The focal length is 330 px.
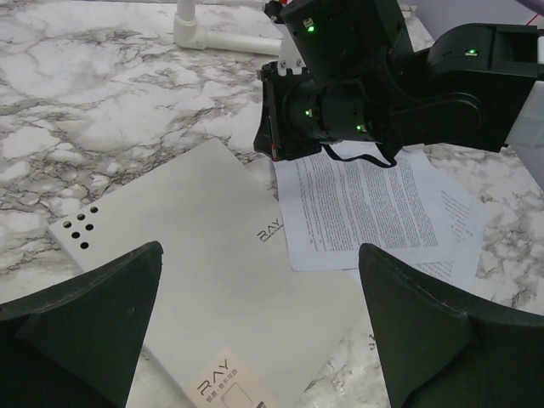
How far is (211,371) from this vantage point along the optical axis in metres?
0.331

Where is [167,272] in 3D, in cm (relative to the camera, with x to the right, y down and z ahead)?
(-12.0, 7.2, 37.4)

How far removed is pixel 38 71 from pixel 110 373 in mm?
480

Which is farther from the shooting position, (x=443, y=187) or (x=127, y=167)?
(x=443, y=187)

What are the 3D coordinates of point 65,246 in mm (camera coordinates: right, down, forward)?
(-215, 40, 340)

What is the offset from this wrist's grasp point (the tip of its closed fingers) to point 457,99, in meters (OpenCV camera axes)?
(0.120, -0.086, 0.056)

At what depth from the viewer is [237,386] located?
0.332 meters

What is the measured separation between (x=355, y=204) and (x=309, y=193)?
7.5 centimetres

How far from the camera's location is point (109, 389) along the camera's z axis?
0.334 ft

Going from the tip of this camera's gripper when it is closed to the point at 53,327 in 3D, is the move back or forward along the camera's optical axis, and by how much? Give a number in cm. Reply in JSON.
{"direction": "back", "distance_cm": 7.3}

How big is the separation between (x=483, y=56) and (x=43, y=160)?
0.441 metres

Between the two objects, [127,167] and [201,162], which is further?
[201,162]

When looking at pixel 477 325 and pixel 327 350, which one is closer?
pixel 477 325

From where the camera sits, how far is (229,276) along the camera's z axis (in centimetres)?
39.2

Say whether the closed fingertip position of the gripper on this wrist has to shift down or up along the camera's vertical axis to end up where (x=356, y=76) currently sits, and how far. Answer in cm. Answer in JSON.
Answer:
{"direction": "up", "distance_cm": 11.3}

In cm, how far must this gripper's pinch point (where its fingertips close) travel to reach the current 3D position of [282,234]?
28.8

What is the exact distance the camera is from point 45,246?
1.140ft

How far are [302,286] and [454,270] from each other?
0.257 metres

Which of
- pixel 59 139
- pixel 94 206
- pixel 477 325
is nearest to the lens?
pixel 477 325

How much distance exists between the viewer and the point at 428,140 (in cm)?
23.4

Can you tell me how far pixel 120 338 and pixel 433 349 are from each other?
0.308 feet

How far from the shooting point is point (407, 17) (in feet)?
2.640

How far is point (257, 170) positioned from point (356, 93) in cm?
23.8

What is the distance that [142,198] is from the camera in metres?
0.397

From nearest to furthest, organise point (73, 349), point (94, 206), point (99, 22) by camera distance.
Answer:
point (73, 349), point (94, 206), point (99, 22)

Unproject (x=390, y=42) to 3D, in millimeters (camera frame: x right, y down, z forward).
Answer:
(78, -111, 222)

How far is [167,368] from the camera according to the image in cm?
32.4
